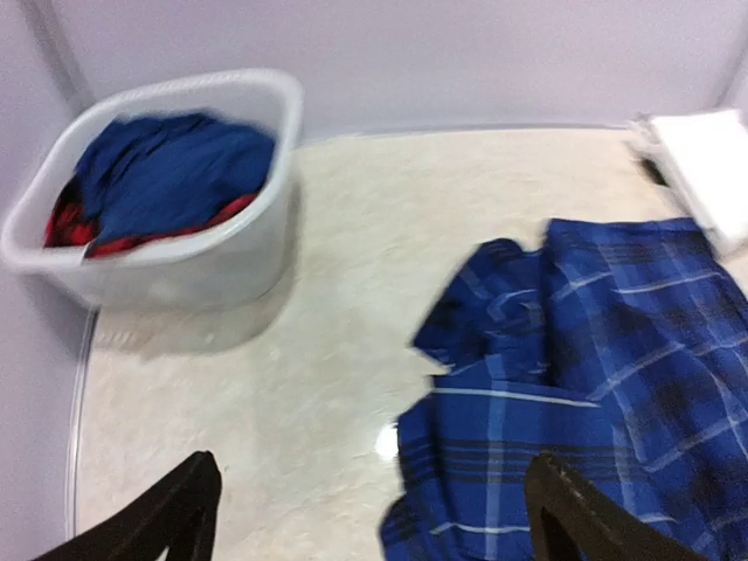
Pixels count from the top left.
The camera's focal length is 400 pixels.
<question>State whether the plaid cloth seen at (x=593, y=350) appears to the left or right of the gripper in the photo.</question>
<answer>Right</answer>
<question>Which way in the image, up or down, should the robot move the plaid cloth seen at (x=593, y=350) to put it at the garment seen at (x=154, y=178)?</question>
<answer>Up</answer>
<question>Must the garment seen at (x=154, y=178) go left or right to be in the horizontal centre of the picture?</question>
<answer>Right</answer>
